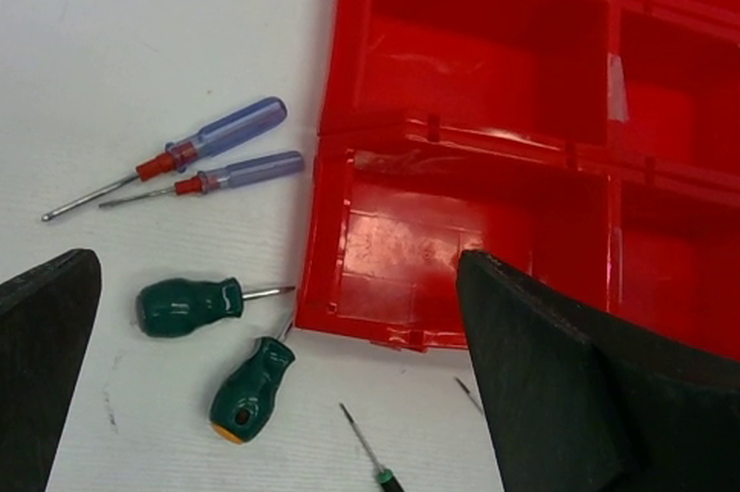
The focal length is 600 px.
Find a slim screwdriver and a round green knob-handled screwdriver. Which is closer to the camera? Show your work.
Slim screwdriver: at (289, 162), depth ~ 38.1 cm
Round green knob-handled screwdriver: at (242, 407), depth ~ 32.4 cm
Comparison: 32.4 < 38.1
Closer: round green knob-handled screwdriver
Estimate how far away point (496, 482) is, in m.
0.385
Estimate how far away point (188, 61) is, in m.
0.387
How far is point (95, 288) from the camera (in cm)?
15.0
